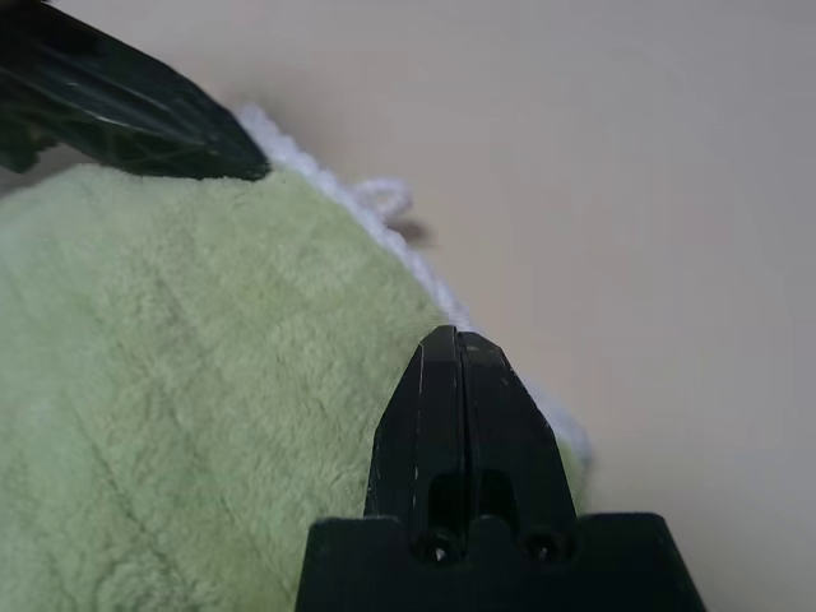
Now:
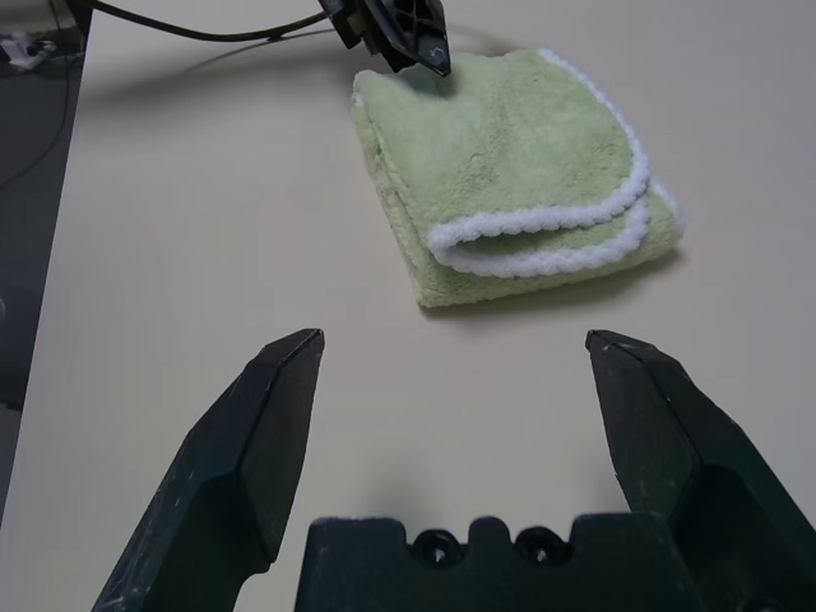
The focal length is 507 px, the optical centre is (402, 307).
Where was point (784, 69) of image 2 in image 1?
[612, 63]
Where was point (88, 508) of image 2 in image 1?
out of view
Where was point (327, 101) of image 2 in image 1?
out of view
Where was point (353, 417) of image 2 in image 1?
out of view
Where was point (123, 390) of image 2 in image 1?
out of view
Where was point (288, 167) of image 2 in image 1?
out of view
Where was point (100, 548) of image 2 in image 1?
out of view
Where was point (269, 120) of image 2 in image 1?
out of view
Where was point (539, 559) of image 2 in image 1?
on the gripper
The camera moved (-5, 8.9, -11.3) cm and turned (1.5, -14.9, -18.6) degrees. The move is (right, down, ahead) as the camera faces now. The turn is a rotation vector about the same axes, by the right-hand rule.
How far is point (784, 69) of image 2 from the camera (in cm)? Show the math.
Same point in image 1: (612, 63)
Lens distortion: small
With the camera's turn undone = (612, 63) rotated by (-1.5, 14.9, 18.6) degrees = (866, 152)
Parallax in y = 152 - 69 = 83 px
Pixels from centre = 152 - 307 = -155 px
Depth = (focal length * move down - pixels from centre * move ahead) / parallax = (507 * 8.9 - (-155) * (-11.3)) / 83 = (4512.3 - 1751.5) / 83 = 2760.8 / 83 = 33.3 cm
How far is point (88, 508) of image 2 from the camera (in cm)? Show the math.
Same point in image 1: out of view, so can't triangulate
Depth by eye ~ 15.4 cm
